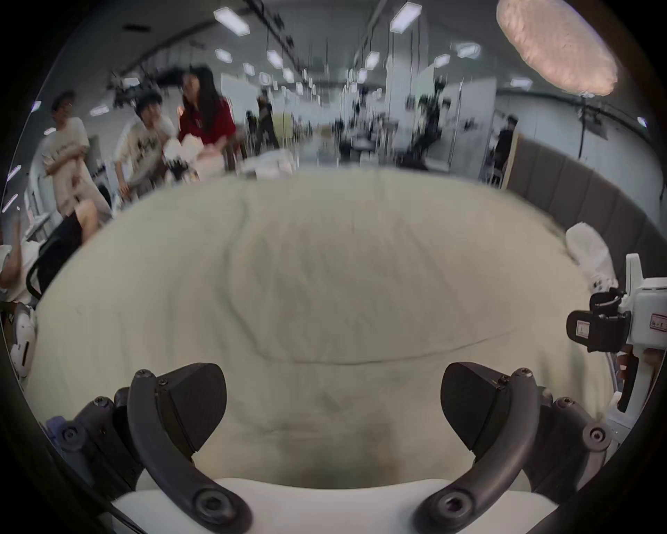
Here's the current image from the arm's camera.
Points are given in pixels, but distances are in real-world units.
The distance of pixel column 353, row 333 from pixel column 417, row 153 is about 270.2 cm.
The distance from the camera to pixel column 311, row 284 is 21.4 cm.
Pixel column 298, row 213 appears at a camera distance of 35.7 cm.
